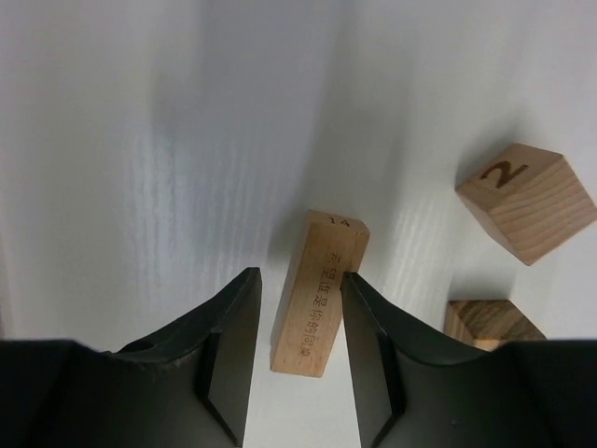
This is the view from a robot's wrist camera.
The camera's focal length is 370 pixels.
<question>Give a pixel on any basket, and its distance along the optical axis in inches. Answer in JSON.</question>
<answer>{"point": null, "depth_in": null}</answer>
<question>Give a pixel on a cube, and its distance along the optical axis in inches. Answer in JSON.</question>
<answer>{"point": [527, 215], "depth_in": 5}</answer>
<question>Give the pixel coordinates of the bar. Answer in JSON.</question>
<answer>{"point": [320, 299]}</answer>
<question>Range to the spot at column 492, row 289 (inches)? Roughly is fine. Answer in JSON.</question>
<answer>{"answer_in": 7}</answer>
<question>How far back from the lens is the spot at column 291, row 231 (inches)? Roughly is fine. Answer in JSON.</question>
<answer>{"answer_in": 6}</answer>
